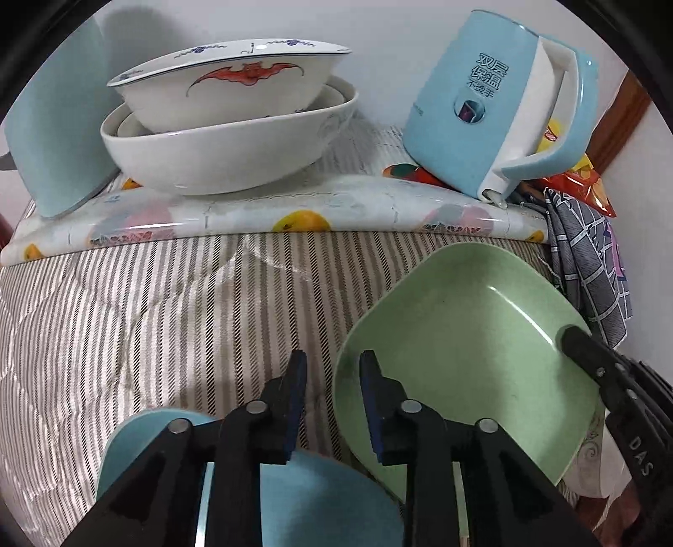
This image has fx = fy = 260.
Question: Tell me the distance from the viewpoint to the spot at pixel (x=472, y=239).
A. 207 mm
B. 397 mm
Answer: A. 207 mm

Question: If I drew a straight line from the spot at pixel (x=423, y=155) to the striped cloth at pixel (x=147, y=320), how long would it be?
A. 82 mm
B. 271 mm
C. 149 mm
Answer: B. 271 mm

Question: Estimate the true distance between the blue plate at pixel (x=320, y=497) and the spot at pixel (x=470, y=144).
A. 277 mm
B. 415 mm
Answer: A. 277 mm

Question: what's the real distance the spot at pixel (x=417, y=151) to the spot at pixel (x=398, y=160)
A. 24 mm
B. 12 mm
C. 45 mm
Answer: A. 24 mm

Question: Could you check which is nearer to the camera, the blue plate at pixel (x=320, y=497) or the striped cloth at pixel (x=147, y=320)?
A. the striped cloth
B. the blue plate
Answer: B. the blue plate

Question: Checking: how far is the spot at pixel (x=417, y=151) from my camera right now?
A. 102 mm
B. 152 mm
C. 69 mm
D. 226 mm
Answer: D. 226 mm

